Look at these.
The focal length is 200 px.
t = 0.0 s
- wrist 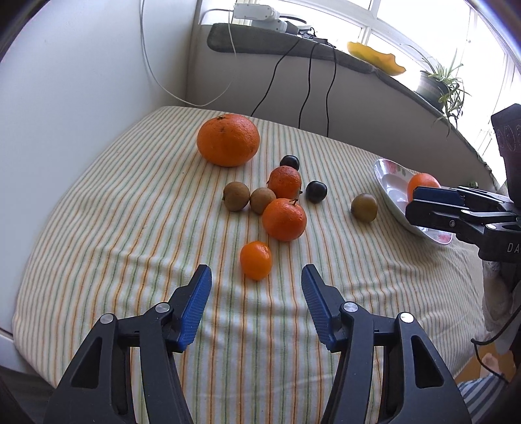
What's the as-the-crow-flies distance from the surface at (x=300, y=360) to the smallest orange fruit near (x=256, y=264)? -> The distance is about 75 millimeters.
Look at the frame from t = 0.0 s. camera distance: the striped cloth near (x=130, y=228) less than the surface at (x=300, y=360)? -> No
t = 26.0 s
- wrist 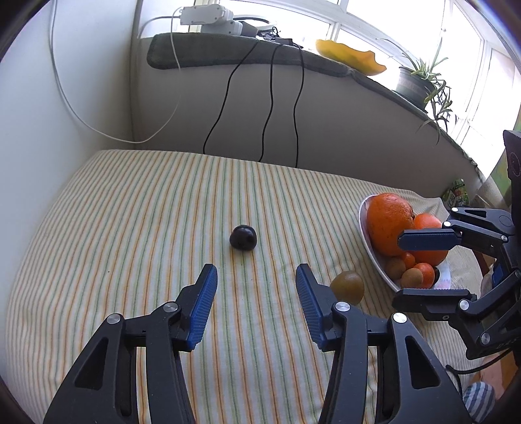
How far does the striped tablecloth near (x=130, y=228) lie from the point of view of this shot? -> Roughly 168 millimeters from the viewpoint.
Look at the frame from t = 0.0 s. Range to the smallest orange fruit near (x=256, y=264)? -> The smallest orange fruit near (x=256, y=264) sits about 136 millimeters away.
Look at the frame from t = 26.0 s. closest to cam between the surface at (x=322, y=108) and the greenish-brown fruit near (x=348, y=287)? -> It looks like the greenish-brown fruit near (x=348, y=287) is nearer.
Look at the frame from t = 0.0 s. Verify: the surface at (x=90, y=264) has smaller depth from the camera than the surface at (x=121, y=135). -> Yes
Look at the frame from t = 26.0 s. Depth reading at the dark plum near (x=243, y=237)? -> That's 173 millimeters.
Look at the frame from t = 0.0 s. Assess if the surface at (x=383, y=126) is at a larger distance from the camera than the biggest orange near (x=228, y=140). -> Yes
